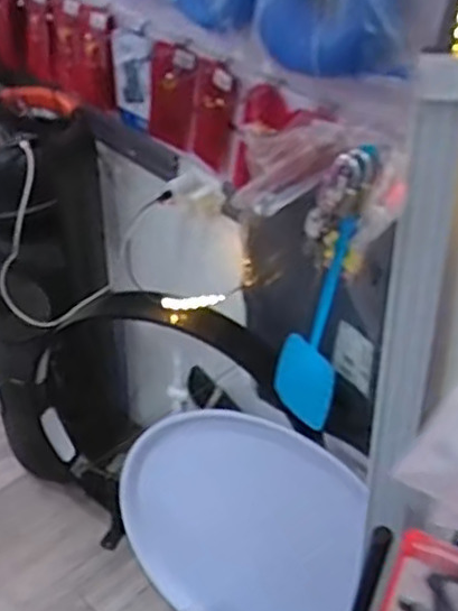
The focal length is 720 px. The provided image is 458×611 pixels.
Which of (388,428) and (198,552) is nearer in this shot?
(388,428)

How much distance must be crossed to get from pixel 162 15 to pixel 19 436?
0.960m

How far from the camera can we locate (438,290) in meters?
0.895

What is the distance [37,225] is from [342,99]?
543mm

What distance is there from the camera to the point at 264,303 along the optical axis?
1145 mm

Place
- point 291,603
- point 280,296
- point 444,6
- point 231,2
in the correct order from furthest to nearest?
point 291,603 → point 280,296 → point 231,2 → point 444,6

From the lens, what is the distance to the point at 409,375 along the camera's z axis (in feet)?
3.168

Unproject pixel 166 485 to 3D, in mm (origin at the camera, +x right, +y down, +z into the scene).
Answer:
(-125, 360, 1402)

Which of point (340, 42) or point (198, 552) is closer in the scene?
point (340, 42)

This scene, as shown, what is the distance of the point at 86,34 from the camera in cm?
120.3

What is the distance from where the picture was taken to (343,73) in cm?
85.3

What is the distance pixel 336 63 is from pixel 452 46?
0.121 meters

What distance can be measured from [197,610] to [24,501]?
20.17 inches

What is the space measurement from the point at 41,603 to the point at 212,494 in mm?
464

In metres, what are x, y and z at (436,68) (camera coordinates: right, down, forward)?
(0.214, -0.241, 0.812)

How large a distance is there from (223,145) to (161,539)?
78.4 centimetres

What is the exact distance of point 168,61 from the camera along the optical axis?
1117 millimetres

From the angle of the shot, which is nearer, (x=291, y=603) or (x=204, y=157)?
(x=204, y=157)

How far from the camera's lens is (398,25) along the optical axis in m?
0.785

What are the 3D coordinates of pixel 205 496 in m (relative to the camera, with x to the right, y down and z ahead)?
(-0.046, 0.375, 1.388)

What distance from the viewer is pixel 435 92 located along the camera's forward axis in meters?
0.814

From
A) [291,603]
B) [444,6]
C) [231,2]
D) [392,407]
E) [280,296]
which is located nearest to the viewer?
[444,6]

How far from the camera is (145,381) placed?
1.762 m
